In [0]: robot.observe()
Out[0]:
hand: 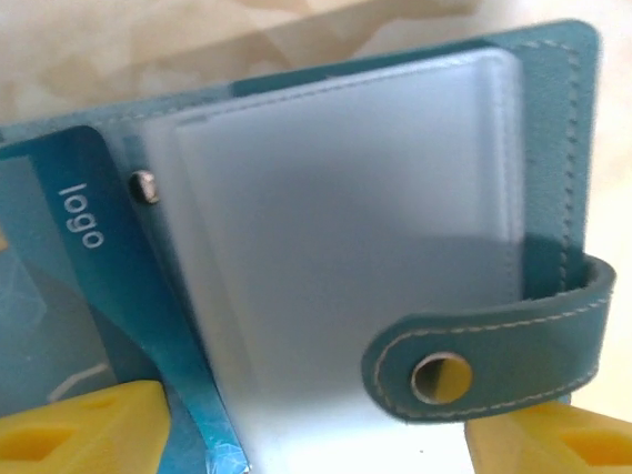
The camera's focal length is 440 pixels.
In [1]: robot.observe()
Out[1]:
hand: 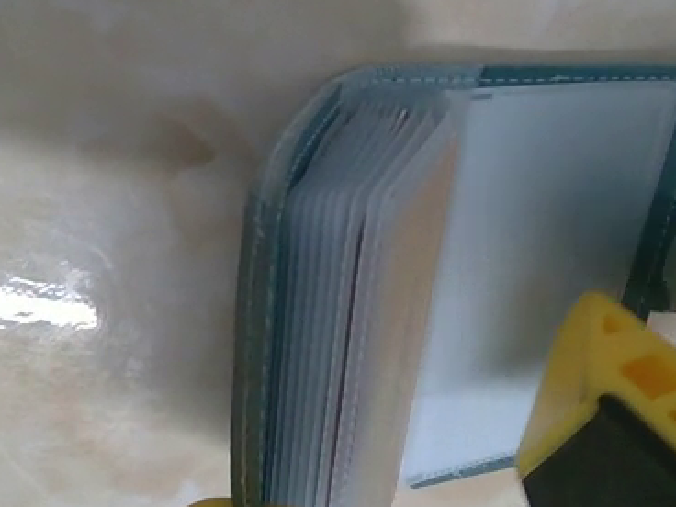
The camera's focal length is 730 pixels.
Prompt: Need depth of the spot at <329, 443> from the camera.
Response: 0.100 m

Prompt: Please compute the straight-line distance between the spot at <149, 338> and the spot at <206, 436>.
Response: 0.032 m

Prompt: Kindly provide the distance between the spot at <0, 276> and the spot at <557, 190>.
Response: 0.119 m

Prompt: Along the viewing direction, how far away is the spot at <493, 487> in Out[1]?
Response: 0.214 m

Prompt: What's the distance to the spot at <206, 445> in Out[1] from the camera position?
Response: 0.164 m

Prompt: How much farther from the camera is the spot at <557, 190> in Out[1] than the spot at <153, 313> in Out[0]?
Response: 0.089 m

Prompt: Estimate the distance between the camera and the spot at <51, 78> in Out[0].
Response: 0.076 m

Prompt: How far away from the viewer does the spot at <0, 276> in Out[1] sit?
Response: 0.125 m

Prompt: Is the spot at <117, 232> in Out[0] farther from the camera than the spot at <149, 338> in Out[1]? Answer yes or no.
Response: no

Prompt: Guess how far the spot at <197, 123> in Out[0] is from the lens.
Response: 0.067 m

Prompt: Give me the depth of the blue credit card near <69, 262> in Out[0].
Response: 0.073 m

